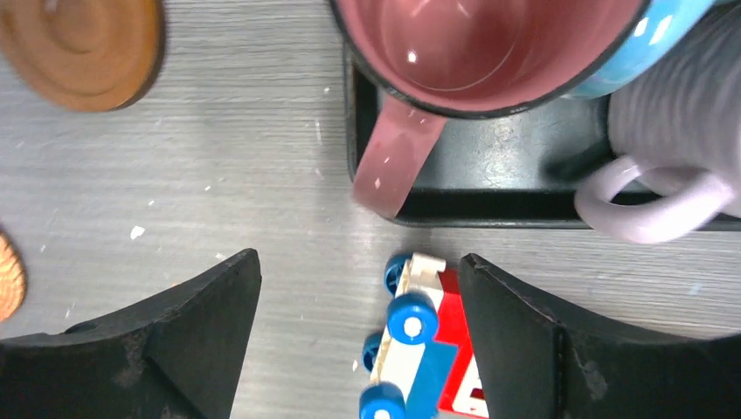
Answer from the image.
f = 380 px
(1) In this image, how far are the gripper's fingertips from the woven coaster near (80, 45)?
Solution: Approximately 22.1 centimeters.
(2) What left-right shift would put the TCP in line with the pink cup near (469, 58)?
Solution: 6.0 centimeters right, roughly.
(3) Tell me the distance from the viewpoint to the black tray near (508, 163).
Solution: Close to 22.2 centimeters.
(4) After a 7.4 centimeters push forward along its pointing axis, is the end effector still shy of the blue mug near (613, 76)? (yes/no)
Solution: no
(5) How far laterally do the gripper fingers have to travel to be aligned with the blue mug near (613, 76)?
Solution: It comes to 8.4 centimeters right.
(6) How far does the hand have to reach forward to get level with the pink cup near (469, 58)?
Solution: 11.4 centimeters in the pointing direction.
